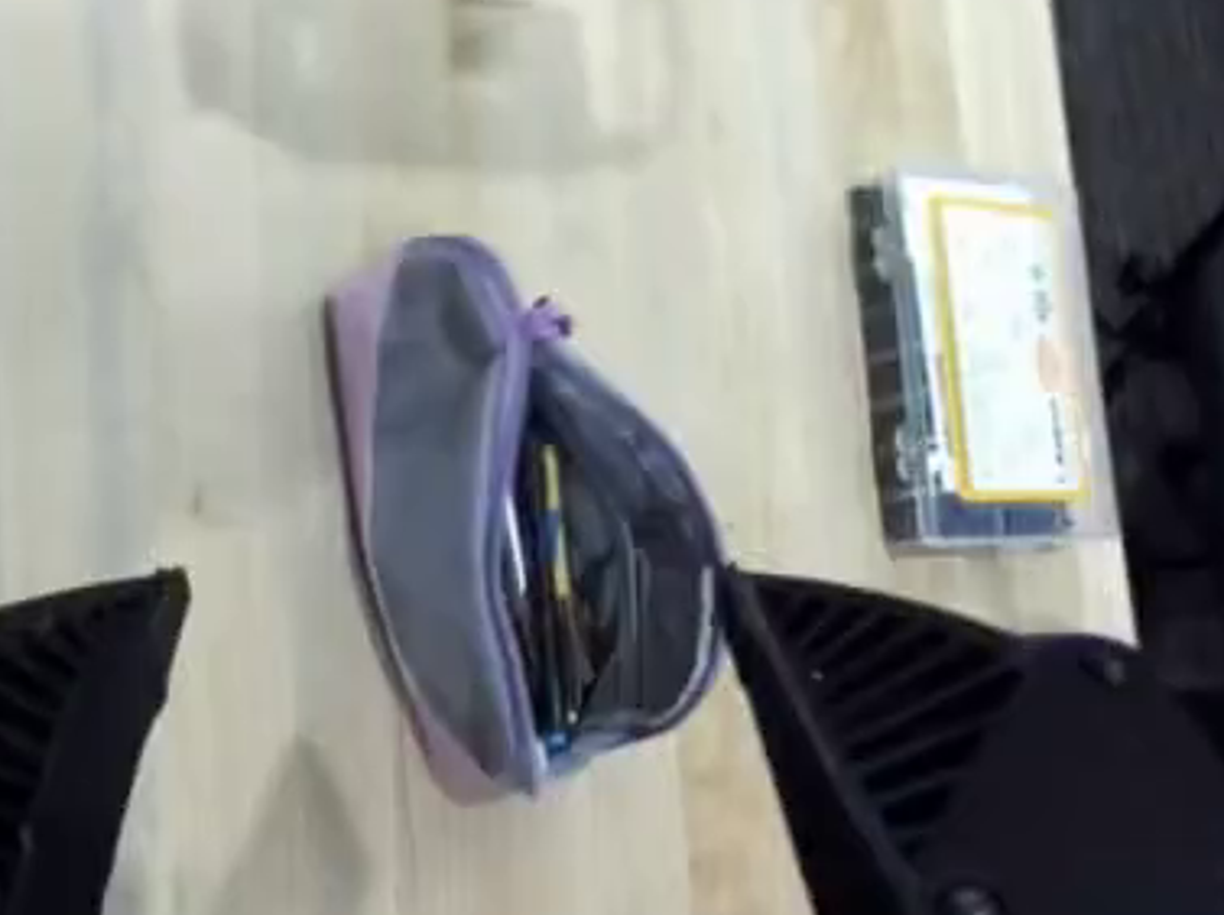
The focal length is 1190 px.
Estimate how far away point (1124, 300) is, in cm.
199.0
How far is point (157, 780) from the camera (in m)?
0.441
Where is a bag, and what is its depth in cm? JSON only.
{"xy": [534, 708], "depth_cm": 46.9}
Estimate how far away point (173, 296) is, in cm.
47.0
